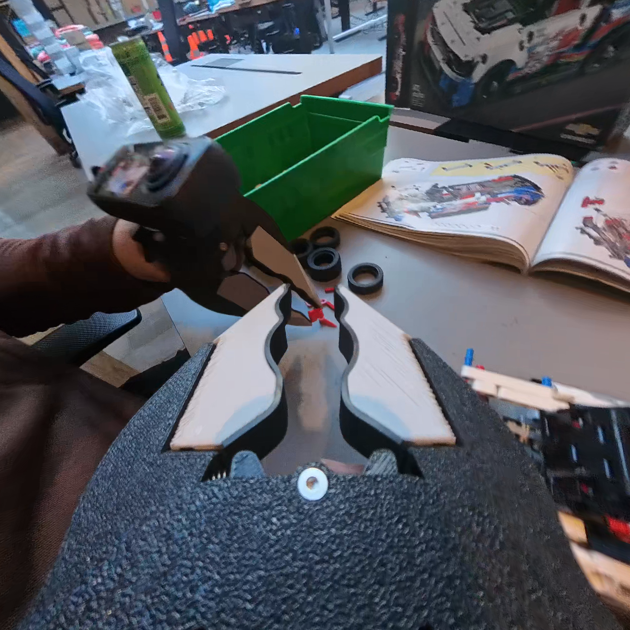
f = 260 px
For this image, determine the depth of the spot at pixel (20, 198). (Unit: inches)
112.8 inches
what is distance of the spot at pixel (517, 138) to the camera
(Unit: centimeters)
46.0 centimeters
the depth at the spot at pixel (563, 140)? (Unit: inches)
16.5 inches
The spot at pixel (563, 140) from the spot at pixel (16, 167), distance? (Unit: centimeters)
575.1 centimeters
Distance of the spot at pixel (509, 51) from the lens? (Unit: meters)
0.419 meters
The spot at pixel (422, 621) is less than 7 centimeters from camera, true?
Yep
